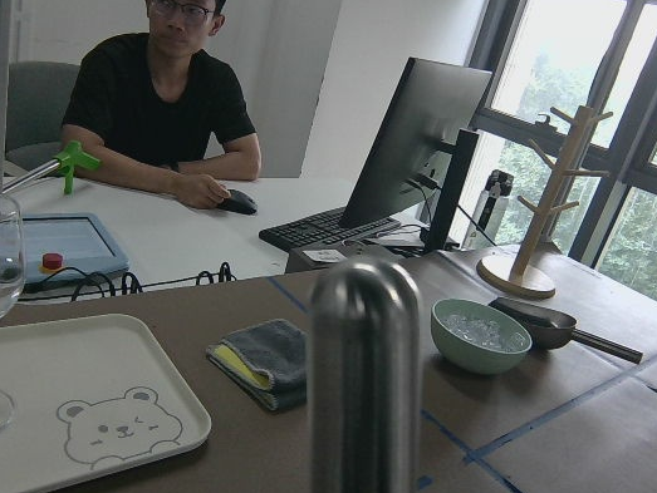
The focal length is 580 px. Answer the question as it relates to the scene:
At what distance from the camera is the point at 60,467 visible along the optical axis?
0.468 m

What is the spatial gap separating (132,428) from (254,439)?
112 mm

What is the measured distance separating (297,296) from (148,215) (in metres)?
0.564

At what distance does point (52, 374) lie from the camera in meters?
0.566

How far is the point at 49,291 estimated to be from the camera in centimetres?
85.3

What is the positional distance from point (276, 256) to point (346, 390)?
1132 millimetres

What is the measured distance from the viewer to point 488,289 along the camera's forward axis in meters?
1.065

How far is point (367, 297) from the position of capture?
0.101 meters

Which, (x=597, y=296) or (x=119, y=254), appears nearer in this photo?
(x=119, y=254)

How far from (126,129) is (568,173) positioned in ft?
3.595

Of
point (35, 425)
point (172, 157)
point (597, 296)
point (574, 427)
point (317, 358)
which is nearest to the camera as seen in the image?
point (317, 358)

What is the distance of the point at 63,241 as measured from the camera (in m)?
0.997

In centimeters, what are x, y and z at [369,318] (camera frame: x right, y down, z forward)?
(0.7, 1.2, 10.0)

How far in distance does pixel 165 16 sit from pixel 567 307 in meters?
1.143

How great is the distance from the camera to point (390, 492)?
0.101m

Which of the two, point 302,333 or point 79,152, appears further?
point 79,152

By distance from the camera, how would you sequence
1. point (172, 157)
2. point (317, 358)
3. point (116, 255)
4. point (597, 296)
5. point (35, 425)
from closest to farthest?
point (317, 358)
point (35, 425)
point (116, 255)
point (597, 296)
point (172, 157)

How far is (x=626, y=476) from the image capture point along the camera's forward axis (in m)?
0.648

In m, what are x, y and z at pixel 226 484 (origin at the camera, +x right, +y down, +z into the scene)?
(-0.087, 0.203, 0.498)

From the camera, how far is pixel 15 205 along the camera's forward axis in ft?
1.462

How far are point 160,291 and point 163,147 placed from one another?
3.065 ft

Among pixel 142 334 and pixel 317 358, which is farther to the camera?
pixel 142 334

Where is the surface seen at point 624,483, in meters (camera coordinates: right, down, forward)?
(0.320, 0.257, 0.636)
